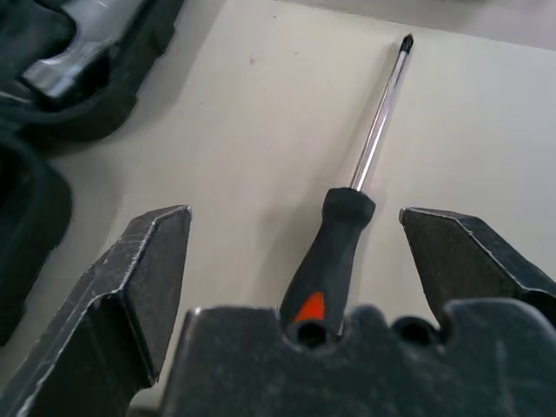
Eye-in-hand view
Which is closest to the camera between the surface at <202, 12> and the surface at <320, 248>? surface at <320, 248>
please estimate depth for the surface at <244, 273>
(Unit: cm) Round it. 15
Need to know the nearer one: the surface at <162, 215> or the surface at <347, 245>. surface at <162, 215>
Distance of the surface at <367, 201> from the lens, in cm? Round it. 15
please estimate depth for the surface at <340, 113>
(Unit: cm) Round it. 17
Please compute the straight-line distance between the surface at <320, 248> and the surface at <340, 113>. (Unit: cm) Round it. 7
